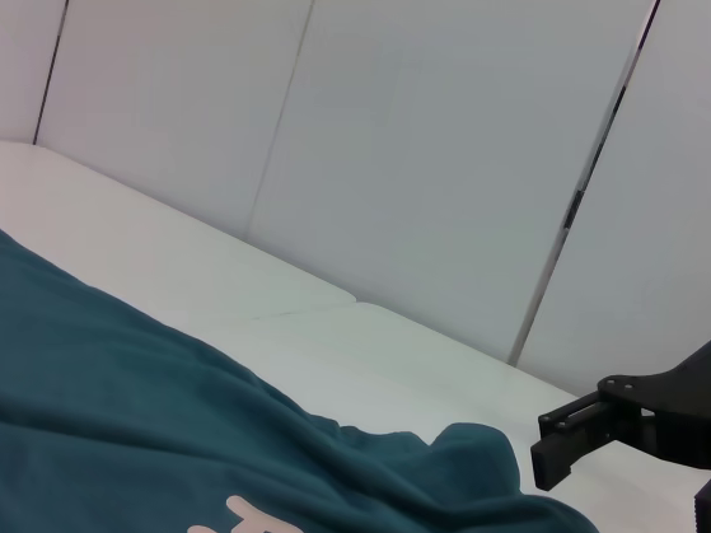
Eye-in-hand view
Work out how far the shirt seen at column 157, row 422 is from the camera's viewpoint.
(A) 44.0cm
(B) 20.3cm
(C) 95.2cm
(A) 44.0cm
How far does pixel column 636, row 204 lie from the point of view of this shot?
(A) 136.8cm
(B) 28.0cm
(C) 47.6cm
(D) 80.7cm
(D) 80.7cm
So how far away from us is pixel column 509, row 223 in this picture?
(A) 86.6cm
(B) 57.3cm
(A) 86.6cm
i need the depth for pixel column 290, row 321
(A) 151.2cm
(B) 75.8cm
(B) 75.8cm
